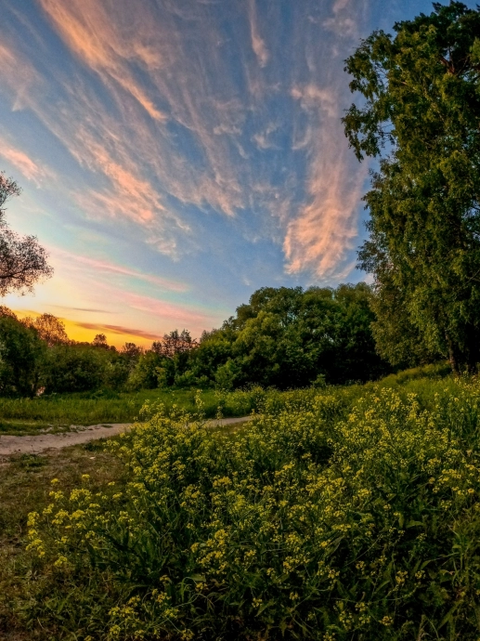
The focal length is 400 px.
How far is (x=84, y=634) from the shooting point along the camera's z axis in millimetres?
3289

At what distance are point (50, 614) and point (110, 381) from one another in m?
25.6

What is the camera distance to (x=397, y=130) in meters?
18.9

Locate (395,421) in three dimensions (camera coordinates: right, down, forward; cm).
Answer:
(238, 154, 617)

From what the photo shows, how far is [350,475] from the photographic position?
4.71 metres

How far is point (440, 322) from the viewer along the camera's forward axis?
776 inches

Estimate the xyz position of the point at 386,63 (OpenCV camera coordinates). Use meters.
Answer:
(7.52, -13.15, 20.67)

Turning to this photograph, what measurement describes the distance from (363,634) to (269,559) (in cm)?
84

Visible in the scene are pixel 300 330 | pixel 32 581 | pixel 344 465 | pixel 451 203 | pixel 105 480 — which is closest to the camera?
pixel 32 581

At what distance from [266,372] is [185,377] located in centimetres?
701

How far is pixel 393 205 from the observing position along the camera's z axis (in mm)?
20172

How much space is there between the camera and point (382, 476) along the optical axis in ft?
14.1

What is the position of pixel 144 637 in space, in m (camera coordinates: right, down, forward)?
(-0.78, 2.57, 3.27)

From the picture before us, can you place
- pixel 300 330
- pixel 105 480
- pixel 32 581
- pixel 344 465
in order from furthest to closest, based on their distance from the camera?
pixel 300 330
pixel 105 480
pixel 344 465
pixel 32 581

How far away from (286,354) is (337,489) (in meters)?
29.5

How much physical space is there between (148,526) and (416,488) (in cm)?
272

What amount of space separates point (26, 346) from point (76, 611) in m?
22.8

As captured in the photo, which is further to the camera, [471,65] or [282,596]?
[471,65]

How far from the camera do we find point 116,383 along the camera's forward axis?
28.5 m

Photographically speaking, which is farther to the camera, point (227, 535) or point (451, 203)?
point (451, 203)

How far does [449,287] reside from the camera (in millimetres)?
18203

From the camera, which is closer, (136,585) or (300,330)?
(136,585)

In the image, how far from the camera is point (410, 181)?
20969mm
